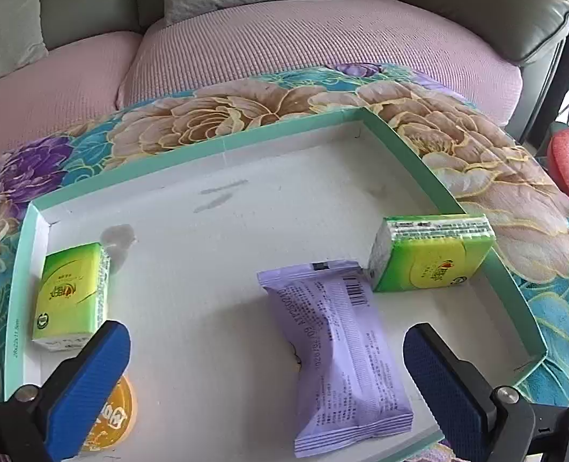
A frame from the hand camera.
Prompt: Depth reading at the spot at (127, 259)?
Response: 20.2 centimetres

Prompt: Checking: how far is the spot at (215, 30) from my camera right now?
Response: 49.2 centimetres

Prompt: How much is the distance from the spot at (203, 224) to the spot at (127, 259)?
Response: 5.7 centimetres

